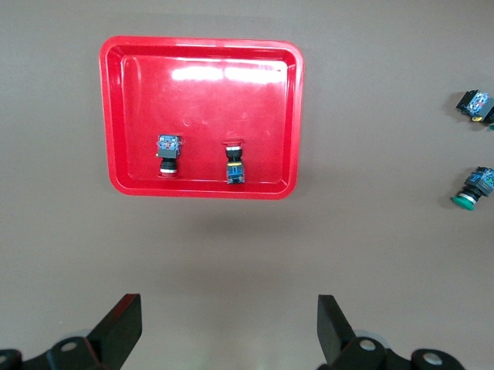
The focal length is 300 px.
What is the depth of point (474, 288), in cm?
61.3
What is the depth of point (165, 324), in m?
0.63
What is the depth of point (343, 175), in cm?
55.5
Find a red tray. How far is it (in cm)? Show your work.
Location: (210, 92)
Edge pixels: (104, 114), (299, 120)
Size in pixels = √((299 − 104)² + (120 − 114)²) = 195 px
Real size ≈ 32.8 cm
Depth = focal length × real size / size in pixels = 300 × 32.8 / 195 = 50.5 cm
